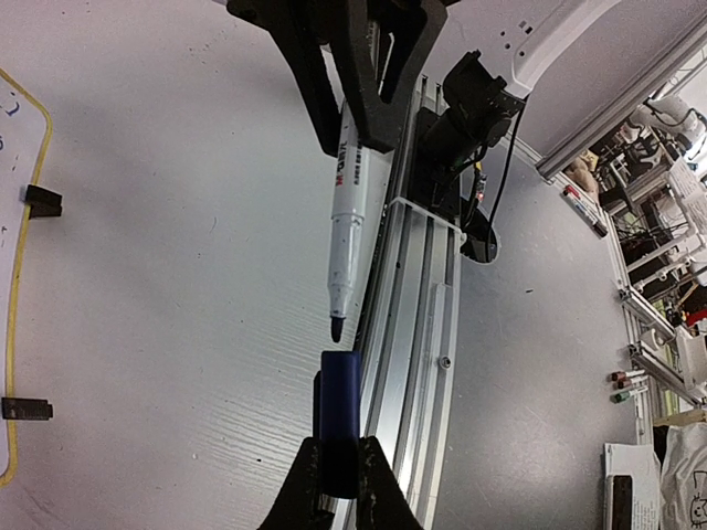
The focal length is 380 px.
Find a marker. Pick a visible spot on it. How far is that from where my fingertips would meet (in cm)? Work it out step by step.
Where the fingertips would meet: pixel (345, 448), depth ≈ 9.4 cm
Marker: pixel (351, 159), depth ≈ 11.1 cm
Forward = object depth - fingertip depth = 11.1 - 9.4 = 1.7 cm
Right of the fingertips ≈ 0.2 cm
Down from the fingertips ≈ -8.2 cm
Straight-line distance = √(forward² + right² + down²) = √(1.7² + 0.2² + (-8.2)²) = 8.4 cm
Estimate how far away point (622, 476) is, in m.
0.35
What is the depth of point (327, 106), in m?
0.12
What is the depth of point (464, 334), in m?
0.36
